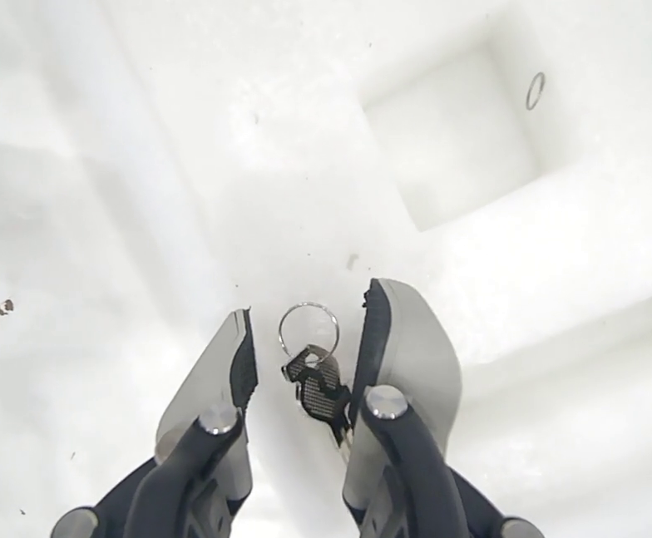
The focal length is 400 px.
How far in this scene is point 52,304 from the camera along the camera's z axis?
6.56 inches

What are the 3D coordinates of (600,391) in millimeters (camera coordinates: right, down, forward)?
(97, 43, 139)

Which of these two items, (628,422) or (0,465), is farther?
(0,465)

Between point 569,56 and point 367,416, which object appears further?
point 569,56

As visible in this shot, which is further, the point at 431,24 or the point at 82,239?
the point at 82,239

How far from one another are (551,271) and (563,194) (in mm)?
25

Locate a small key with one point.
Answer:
(319,386)

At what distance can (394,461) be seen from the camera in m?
0.073

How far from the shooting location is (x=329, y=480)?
0.164m

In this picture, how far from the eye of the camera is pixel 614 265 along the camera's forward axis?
0.134 meters

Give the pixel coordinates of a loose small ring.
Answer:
(535, 91)

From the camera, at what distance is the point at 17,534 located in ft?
0.568

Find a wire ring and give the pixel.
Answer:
[310,328]

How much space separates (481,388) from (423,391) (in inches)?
2.53

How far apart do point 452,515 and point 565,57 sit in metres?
0.135

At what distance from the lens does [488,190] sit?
0.456 feet

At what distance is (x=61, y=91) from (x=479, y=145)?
6.48 inches

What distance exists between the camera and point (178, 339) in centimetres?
16.5

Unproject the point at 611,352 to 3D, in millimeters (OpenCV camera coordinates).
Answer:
(101, 29, 141)

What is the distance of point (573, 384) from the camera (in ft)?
0.462
